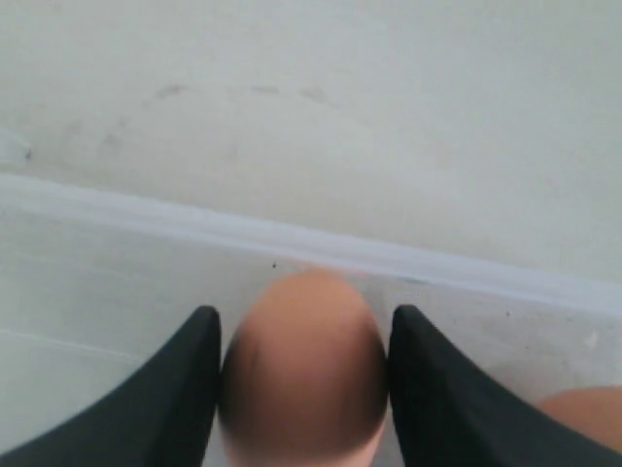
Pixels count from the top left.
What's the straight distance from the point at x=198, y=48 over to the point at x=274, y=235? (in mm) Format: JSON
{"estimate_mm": 70}
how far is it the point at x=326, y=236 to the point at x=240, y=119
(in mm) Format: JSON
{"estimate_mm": 49}
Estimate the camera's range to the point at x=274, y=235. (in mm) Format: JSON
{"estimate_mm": 156}
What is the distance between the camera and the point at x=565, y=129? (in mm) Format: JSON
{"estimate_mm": 157}
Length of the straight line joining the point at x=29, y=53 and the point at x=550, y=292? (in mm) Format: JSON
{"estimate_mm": 190}
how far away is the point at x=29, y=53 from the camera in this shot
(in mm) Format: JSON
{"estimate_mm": 167}
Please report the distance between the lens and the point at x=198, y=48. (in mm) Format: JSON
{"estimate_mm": 165}
